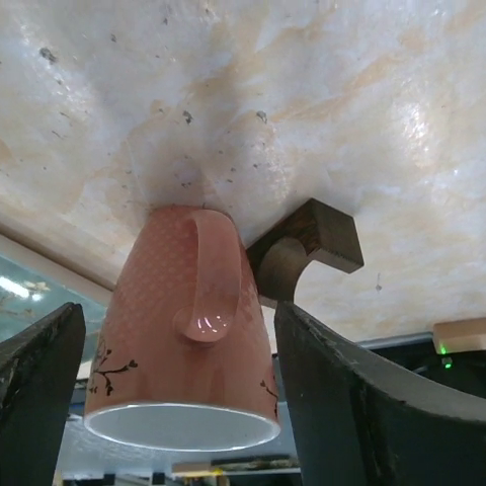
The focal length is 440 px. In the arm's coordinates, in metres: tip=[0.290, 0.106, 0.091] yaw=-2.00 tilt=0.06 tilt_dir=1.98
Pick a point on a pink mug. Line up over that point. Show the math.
Pink mug: at (182, 387)
Where the gripper would land: (188, 157)
Error right in the image ≈ 0.002 m
Error up in the image ≈ -0.021 m
Image right, in the arm's axes = (cos(yaw), sin(yaw)) = (cos(-2.00), sin(-2.00)) = (-0.416, -0.909)
Image up, in the arm's axes = (-sin(yaw), cos(yaw)) = (0.909, -0.416)
Move = error right * image right + error up * image up = 0.002 * (-0.416, -0.909) + (-0.021) * (0.909, -0.416) = (-0.020, 0.007) m
New position = tip + move = (0.290, 0.106) + (-0.020, 0.007) = (0.270, 0.113) m
Distance to move = sqrt((-0.020)^2 + 0.007^2) = 0.021 m
Lined up to begin with (within 0.02 m)? 0.021 >= 0.02, so no
